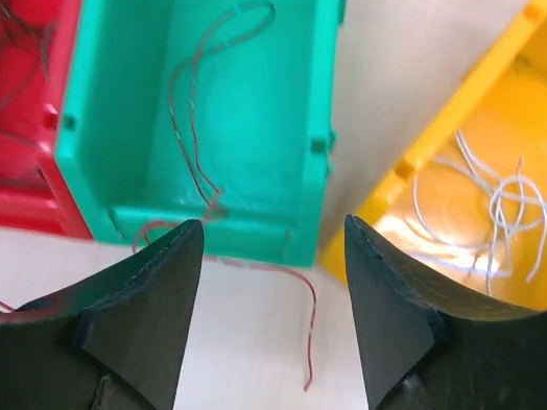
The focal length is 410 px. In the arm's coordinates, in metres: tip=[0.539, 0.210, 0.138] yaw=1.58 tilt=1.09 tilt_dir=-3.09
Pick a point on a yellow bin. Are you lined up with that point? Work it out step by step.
Yellow bin: at (537, 103)
Where the gripper would land if lowered vertically: (284, 236)
Offset right in the image ≈ 0.147 m
Offset up in the image ≈ 0.077 m
Image right, in the arm's axes = (cos(yaw), sin(yaw)) = (cos(1.58), sin(1.58)) = (-0.009, 1.000)
Image up, in the arm's axes = (-sin(yaw), cos(yaw)) = (-1.000, -0.009)
Move = offset right · image right + offset up · image up = 0.147 · (-0.009, 1.000) + 0.077 · (-1.000, -0.009) = (-0.078, 0.146) m
Goal = tip + move = (0.539, 0.210) + (-0.078, 0.146) = (0.461, 0.356) m
Distance to move = √((-0.078)² + 0.146²) = 0.166 m
Lined up (within 0.02 m)? 0.166 ≥ 0.02, so no
